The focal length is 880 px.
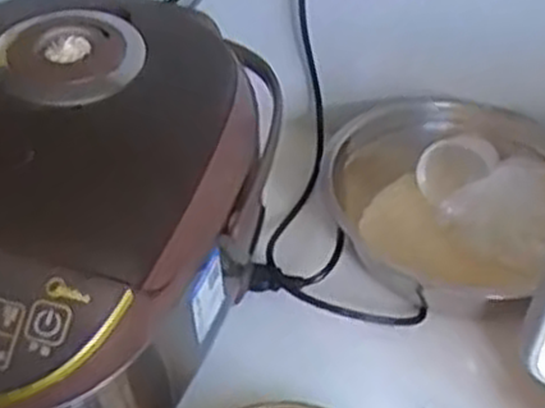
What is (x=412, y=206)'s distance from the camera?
2.797 ft

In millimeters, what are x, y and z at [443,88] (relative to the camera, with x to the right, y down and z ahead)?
(161, -109, 818)

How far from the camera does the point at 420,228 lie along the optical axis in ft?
2.77

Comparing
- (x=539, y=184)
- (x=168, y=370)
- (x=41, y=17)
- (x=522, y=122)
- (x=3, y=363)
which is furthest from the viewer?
(x=522, y=122)

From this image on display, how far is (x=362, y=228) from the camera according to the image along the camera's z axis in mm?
834

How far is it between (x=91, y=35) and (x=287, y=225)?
28.6 cm

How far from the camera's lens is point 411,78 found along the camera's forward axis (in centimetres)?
82.1

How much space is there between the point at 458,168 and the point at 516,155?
57 millimetres

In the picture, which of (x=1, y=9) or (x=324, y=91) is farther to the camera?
(x=324, y=91)

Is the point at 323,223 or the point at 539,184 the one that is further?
the point at 323,223

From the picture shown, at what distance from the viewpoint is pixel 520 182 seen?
74.4 cm

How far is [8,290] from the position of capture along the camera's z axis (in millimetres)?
515

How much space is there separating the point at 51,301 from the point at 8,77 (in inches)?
7.13

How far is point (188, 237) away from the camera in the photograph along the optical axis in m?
0.56

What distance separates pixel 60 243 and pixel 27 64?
128 mm

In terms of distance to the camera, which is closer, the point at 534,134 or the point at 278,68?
the point at 534,134

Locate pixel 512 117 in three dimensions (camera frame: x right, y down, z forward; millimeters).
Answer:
(229, -83, 826)

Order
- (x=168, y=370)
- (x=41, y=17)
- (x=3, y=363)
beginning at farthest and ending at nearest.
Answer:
(x=41, y=17), (x=168, y=370), (x=3, y=363)

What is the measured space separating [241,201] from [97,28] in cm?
16.1

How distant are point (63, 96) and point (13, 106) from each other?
0.04 m

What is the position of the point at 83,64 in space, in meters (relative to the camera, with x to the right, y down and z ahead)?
(-0.129, -0.096, 0.607)

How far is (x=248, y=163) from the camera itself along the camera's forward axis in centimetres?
62.6

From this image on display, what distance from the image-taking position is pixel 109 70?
60.2 cm
